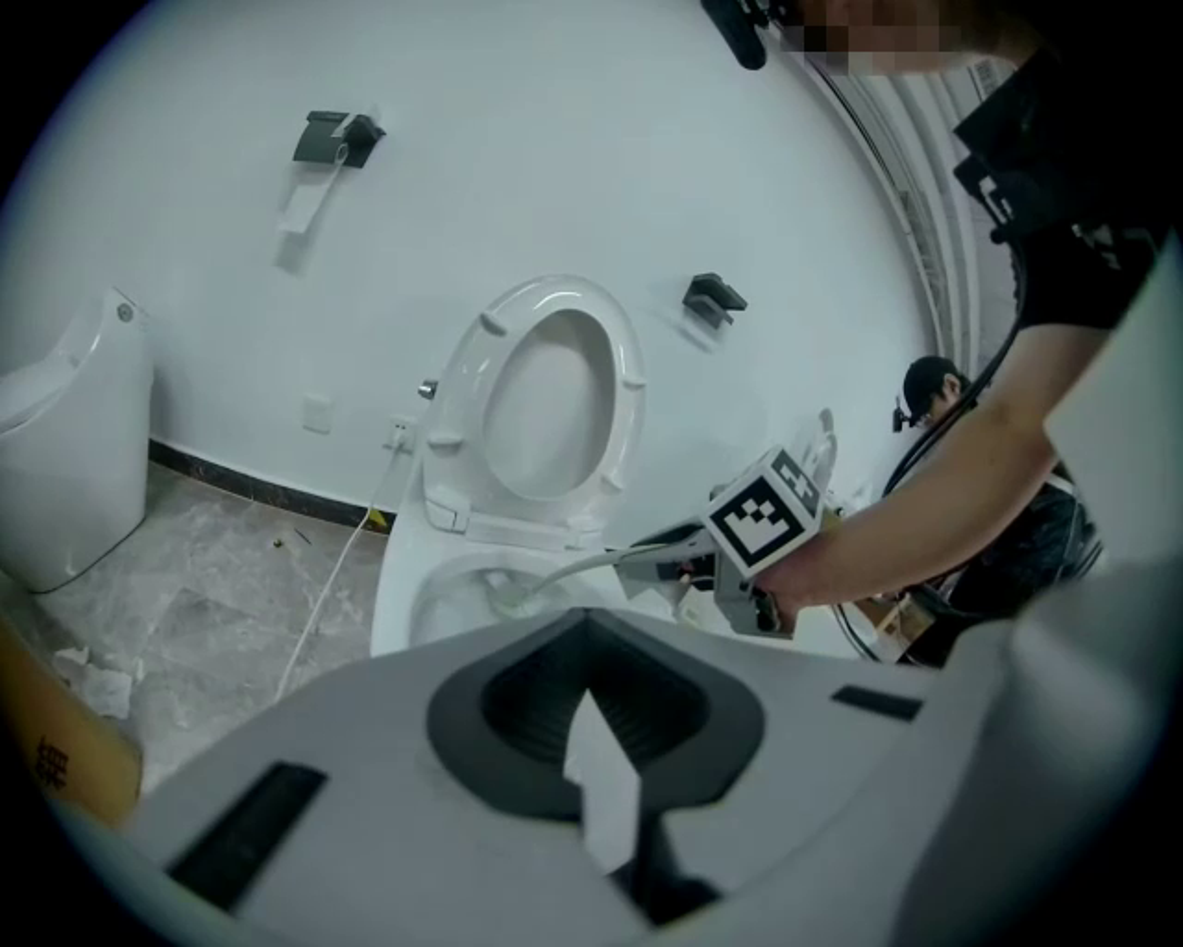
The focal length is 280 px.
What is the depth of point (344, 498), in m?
0.701
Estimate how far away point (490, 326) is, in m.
0.368
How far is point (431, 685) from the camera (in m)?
0.053
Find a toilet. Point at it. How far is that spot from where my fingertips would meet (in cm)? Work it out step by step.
Where the fingertips would meet: pixel (609, 601), depth ≈ 11.0 cm
Toilet: pixel (536, 415), depth ≈ 48.2 cm
Forward = object depth - fingertip depth = 48.2 - 11.0 = 37.2 cm
Right of the fingertips ≈ -10.2 cm
Down from the fingertips ≈ -15.6 cm
Total distance = sqrt(forward^2 + right^2 + down^2) = sqrt(37.2^2 + (-10.2)^2 + (-15.6)^2) = 41.6 cm
